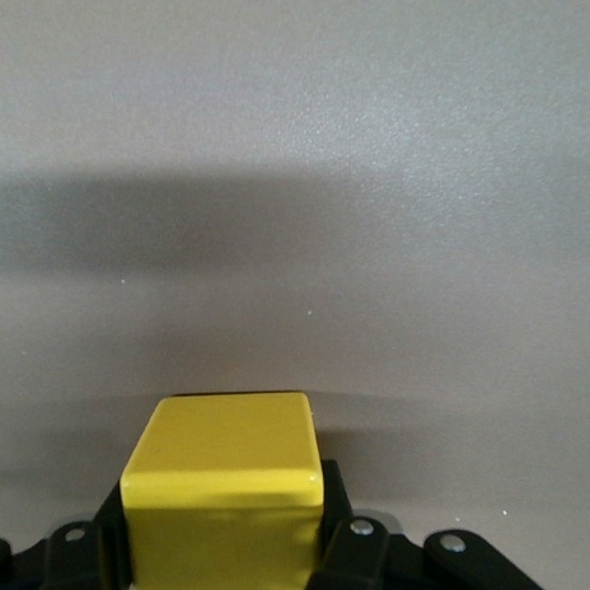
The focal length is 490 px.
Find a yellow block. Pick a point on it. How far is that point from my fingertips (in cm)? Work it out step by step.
Where the fingertips would meet: pixel (232, 486), depth ~ 16.4 cm
Yellow block: pixel (224, 486), depth ~ 11.7 cm
Forward = object depth - fingertip depth = 11.7 - 16.4 = -4.7 cm
Right of the fingertips ~ 0.1 cm
Down from the fingertips ~ -1.7 cm
Straight-line distance = sqrt(forward**2 + right**2 + down**2) = sqrt((-4.7)**2 + 0.1**2 + (-1.7)**2) = 5.0 cm
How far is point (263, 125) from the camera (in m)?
0.14
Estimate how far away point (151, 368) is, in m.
0.16
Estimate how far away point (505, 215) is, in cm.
14.6
